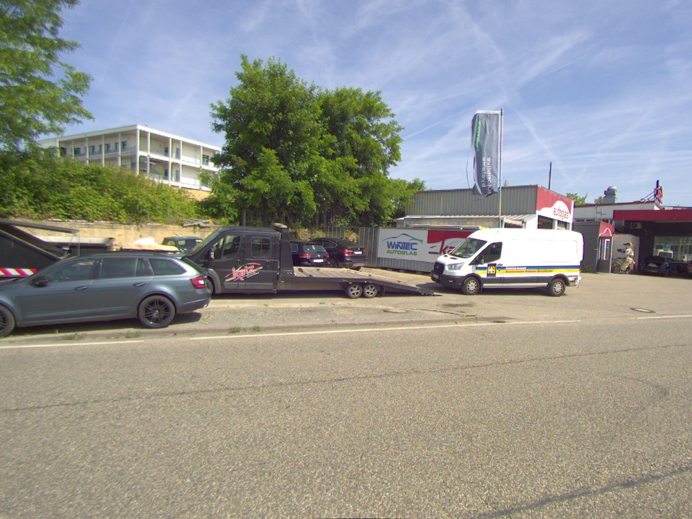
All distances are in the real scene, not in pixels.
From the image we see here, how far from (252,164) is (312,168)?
3200 millimetres

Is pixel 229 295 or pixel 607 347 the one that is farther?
pixel 229 295

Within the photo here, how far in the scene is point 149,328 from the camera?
836 centimetres

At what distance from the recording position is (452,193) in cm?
2696

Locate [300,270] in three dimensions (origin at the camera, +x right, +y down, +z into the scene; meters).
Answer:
(-1.53, 0.36, 14.61)

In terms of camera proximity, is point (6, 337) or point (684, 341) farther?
point (684, 341)

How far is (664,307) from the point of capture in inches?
578

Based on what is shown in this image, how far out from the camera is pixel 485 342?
7.89 metres

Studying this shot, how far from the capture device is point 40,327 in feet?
28.3

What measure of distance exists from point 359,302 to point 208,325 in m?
5.18

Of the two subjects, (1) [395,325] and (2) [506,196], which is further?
(2) [506,196]

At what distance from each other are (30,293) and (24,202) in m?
9.33

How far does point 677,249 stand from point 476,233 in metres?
28.2

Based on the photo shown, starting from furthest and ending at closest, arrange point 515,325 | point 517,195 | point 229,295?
1. point 517,195
2. point 229,295
3. point 515,325

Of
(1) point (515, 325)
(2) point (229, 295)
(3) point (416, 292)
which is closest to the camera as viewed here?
(1) point (515, 325)

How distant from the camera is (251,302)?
11.9 metres

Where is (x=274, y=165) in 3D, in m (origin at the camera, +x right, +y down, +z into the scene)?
(-3.48, -4.42, 21.11)

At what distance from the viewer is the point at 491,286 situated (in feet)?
57.1

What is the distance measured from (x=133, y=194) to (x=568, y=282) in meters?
17.8

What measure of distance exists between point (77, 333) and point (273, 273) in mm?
5958

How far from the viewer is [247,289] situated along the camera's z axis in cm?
1300

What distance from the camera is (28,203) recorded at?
15.4 metres

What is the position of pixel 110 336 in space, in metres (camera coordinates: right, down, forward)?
(-4.28, 1.35, 7.94)
